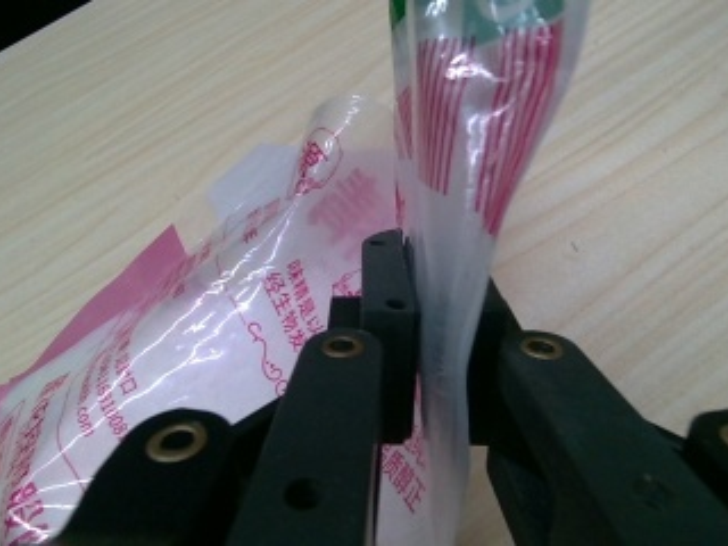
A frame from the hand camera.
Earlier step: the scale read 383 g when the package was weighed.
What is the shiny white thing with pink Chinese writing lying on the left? It is a plastic package or bag printed with pink Chinese text.
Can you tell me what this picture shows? A black gripper is holding a clear plastic package with pink stripes upright, with a white and pink printed package lying behind it on a pale wood-grain surface.
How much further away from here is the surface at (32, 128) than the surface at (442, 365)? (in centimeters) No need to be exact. 20 cm
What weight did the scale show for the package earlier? The scale showed 383 g.
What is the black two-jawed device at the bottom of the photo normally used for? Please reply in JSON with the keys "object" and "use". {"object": "gripper", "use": "grasping and holding objects"}
